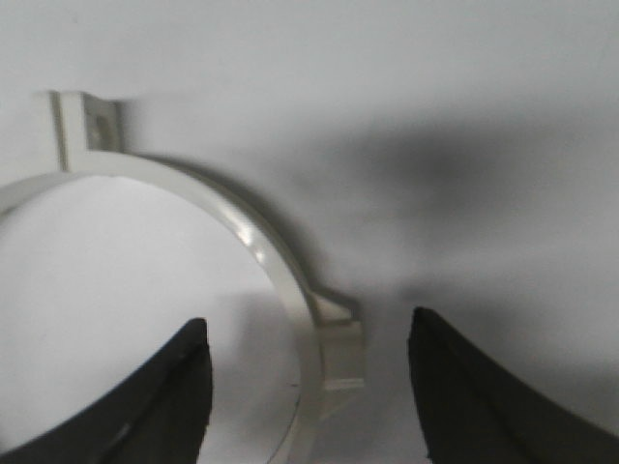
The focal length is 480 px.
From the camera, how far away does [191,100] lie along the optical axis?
141 millimetres

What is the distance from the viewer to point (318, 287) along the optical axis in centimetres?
14.4

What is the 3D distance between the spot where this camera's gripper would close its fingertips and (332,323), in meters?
0.02

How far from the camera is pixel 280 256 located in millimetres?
124

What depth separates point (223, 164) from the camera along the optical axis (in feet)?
0.47

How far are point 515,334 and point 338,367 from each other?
55mm

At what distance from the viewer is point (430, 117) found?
0.455 ft

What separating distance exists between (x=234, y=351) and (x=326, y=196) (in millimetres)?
55

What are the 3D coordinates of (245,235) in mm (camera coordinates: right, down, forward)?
(-16, 4, 125)

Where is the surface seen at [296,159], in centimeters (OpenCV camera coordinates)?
(-0.3, -1.8, 14.1)

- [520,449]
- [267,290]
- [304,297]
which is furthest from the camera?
[267,290]

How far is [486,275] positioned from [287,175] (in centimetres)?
6.6

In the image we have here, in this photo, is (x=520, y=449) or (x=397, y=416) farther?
(x=397, y=416)

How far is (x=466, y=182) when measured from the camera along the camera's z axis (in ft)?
0.46

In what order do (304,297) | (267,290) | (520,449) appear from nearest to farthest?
(520,449)
(304,297)
(267,290)

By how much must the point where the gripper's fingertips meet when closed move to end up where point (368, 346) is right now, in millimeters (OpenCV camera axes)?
(16, 6, 28)

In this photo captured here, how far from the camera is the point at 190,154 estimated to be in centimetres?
14.2

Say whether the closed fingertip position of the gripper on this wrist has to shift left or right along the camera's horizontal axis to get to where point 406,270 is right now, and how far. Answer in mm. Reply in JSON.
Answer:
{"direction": "right", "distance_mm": 27}

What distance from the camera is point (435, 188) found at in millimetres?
140

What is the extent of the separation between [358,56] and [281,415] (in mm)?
110

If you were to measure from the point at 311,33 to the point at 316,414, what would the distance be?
0.11m

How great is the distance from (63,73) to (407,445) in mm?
152

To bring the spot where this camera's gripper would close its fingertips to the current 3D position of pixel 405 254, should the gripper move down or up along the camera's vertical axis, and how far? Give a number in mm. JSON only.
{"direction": "up", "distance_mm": 22}

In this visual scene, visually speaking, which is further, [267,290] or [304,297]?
[267,290]

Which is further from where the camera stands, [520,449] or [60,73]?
[60,73]

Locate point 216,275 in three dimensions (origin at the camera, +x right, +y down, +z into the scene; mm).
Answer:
(-28, 17, 146)

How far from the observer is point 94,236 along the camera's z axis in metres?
0.15
